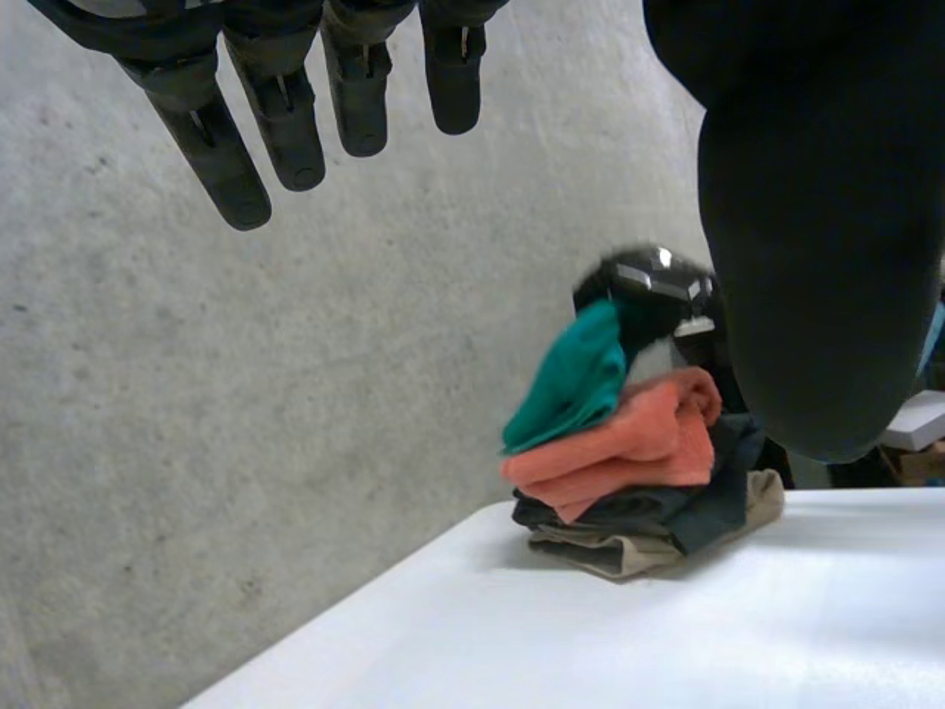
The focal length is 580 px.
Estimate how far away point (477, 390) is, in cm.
103.5
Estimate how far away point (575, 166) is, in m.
1.467
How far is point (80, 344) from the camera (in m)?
0.578
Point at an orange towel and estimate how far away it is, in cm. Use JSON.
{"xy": [654, 442], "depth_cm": 54.3}
